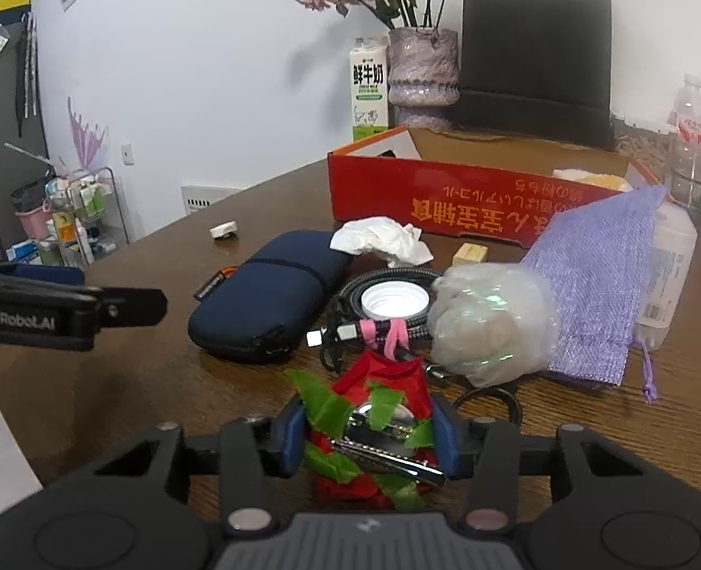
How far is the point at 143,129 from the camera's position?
131.5 cm

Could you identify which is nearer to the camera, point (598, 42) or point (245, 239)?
point (245, 239)

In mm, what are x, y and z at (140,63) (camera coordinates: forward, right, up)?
(1170, -771, 815)

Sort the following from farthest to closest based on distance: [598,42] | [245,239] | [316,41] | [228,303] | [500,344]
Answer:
[316,41]
[598,42]
[245,239]
[228,303]
[500,344]

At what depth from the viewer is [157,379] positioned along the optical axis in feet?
0.726

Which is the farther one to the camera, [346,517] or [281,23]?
[281,23]

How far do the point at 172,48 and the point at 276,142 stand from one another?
0.554m

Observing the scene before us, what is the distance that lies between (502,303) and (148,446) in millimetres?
142

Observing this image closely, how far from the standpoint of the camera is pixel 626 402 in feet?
0.572

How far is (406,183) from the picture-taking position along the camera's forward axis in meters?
0.358

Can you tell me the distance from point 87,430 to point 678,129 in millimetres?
780

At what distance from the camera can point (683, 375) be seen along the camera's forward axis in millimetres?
183

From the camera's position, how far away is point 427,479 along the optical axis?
4.38 inches

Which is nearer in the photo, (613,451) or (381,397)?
(613,451)

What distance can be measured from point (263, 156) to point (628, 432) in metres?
1.073

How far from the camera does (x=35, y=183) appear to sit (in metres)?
1.933

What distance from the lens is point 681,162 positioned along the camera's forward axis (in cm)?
44.9

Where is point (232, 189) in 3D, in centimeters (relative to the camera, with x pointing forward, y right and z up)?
(118.3, -36.2, 29.3)

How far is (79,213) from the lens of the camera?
142.0cm

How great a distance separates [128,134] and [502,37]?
4.716 feet

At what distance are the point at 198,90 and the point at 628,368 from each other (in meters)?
1.271

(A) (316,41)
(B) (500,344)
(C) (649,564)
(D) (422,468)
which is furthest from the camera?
(A) (316,41)

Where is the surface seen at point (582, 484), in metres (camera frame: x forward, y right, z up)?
(0.059, 0.043, -0.036)
